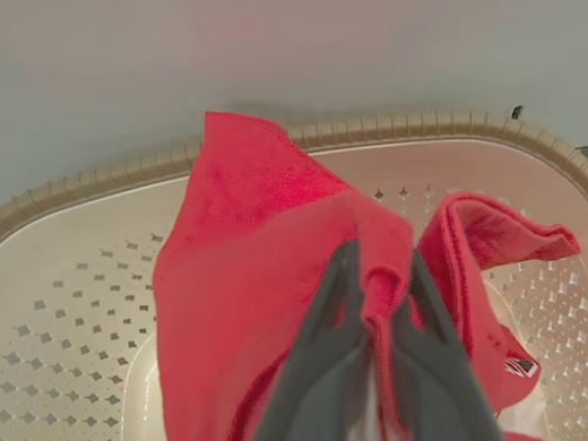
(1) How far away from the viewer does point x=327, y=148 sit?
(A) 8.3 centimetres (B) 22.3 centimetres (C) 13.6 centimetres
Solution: B
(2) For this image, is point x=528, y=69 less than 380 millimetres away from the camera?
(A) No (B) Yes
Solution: B
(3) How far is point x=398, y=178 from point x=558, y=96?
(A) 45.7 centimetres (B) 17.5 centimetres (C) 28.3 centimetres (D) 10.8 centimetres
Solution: D
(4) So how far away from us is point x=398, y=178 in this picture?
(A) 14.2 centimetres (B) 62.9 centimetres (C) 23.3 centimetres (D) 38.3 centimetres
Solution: C
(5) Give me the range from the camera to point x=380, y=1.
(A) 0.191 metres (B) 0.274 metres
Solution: A
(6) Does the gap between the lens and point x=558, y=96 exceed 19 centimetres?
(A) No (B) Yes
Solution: B
